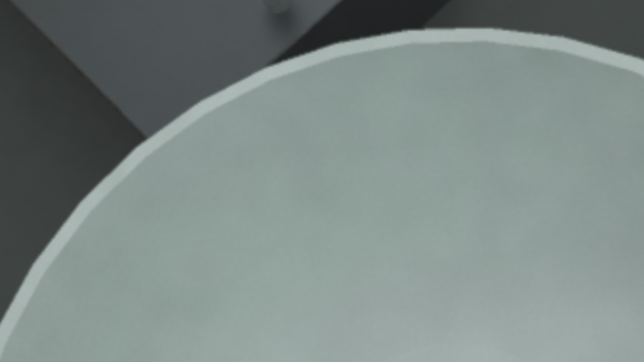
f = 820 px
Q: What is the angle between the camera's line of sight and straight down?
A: 26°
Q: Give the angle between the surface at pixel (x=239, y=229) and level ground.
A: 58°
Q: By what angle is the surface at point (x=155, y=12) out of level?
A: 0°
